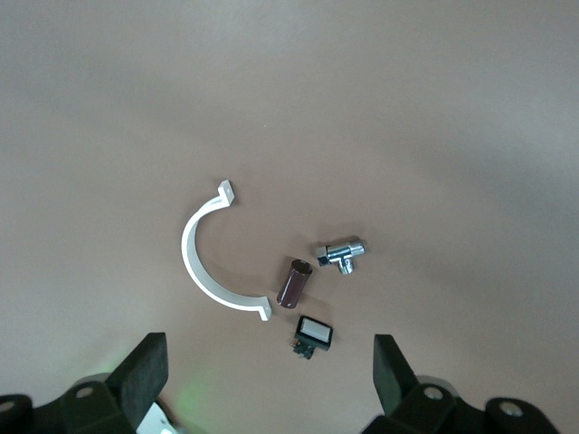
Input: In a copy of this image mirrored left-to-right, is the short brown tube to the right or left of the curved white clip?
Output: left
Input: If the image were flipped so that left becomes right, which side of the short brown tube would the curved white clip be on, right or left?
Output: right
